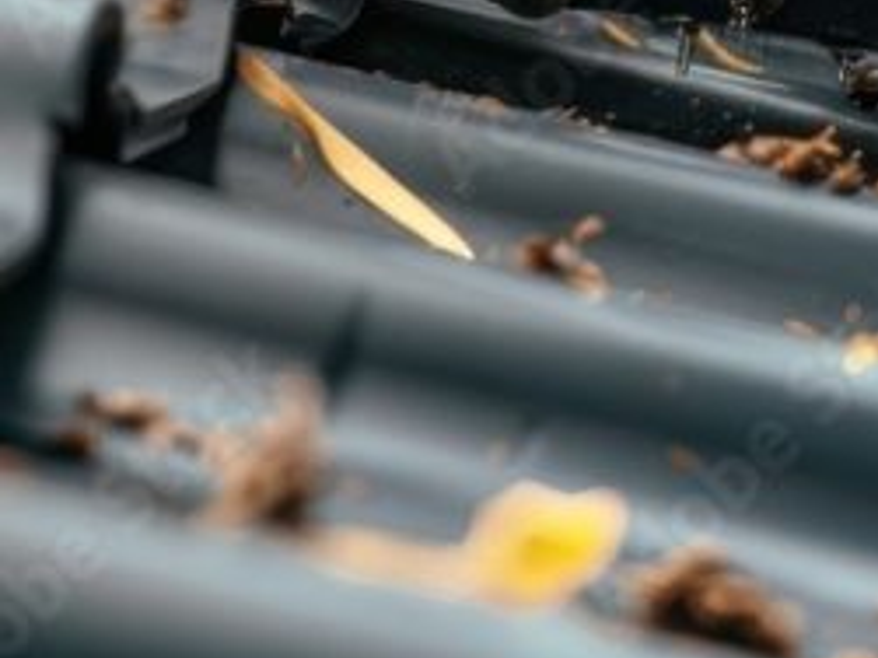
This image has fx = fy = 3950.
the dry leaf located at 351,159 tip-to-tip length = 7.2 centimeters
